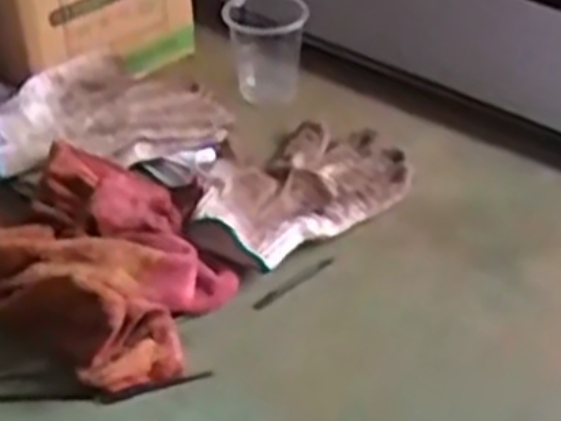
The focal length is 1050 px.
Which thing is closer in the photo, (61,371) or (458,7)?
(61,371)

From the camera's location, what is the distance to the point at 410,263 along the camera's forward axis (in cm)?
73.0

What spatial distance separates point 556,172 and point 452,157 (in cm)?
8.1

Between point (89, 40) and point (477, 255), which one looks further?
point (89, 40)

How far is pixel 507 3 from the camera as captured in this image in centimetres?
96.8

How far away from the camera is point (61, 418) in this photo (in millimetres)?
616

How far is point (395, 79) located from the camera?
88.1 cm

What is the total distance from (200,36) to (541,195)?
0.355 m

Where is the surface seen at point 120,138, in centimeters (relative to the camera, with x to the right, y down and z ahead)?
(-12.2, -5.5, 82.2)

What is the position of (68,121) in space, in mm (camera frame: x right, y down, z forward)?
(-164, -68, 839)

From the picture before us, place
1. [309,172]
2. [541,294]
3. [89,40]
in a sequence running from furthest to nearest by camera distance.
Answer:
1. [89,40]
2. [309,172]
3. [541,294]

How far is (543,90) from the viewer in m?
1.046

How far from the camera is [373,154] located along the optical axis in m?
0.817

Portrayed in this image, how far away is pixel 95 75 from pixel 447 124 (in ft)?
0.950

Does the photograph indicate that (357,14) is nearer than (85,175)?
No

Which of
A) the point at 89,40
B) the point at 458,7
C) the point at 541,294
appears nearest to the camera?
the point at 541,294

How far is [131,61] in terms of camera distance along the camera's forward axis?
923 millimetres

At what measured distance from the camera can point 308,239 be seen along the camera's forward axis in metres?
0.732

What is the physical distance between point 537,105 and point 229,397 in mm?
571

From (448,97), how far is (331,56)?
113mm

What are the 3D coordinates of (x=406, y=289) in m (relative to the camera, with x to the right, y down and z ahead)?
(0.086, 0.054, 0.715)

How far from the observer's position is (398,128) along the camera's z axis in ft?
2.769

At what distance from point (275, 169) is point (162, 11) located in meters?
0.203
